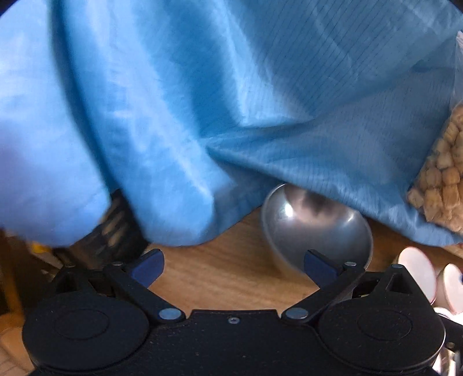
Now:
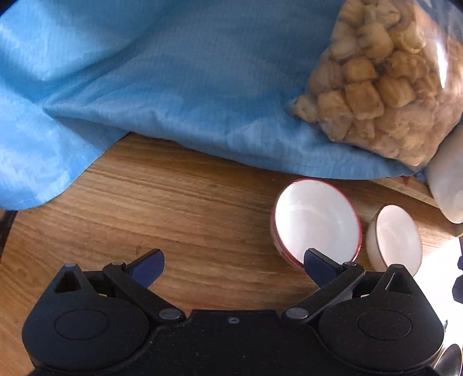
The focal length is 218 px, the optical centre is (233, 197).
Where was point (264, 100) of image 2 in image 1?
[391, 189]
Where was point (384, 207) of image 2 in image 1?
[446, 265]
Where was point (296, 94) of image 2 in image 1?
[406, 185]
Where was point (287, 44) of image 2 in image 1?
[405, 146]
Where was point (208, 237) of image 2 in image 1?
hidden
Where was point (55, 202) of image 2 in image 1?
[206, 245]
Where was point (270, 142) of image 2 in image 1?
[401, 221]
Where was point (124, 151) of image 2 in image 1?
hidden
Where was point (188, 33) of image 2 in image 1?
[348, 125]
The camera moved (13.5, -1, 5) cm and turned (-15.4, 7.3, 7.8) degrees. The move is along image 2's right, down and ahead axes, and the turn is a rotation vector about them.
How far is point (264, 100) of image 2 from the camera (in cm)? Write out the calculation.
Match in image 1: (391, 189)
Lens distortion: too large to triangulate
Depth ~ 17.7 cm
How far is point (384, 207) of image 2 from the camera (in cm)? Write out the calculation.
Match in image 1: (446, 265)
Lens distortion: too large to triangulate
Depth ~ 19.2 cm
